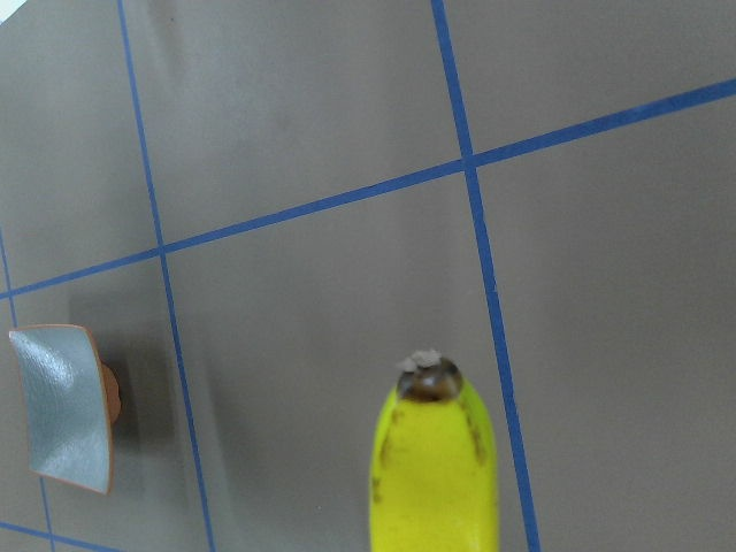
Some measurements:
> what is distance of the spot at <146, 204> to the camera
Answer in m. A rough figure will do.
Approximately 0.65 m.
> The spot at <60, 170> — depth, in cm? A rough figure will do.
Approximately 75 cm.
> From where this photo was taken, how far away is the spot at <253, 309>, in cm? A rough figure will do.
Approximately 57 cm.
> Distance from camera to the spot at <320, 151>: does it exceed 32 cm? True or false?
True.
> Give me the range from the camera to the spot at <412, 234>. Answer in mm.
Approximately 459 mm.
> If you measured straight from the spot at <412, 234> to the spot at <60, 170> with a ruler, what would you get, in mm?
Approximately 569 mm.
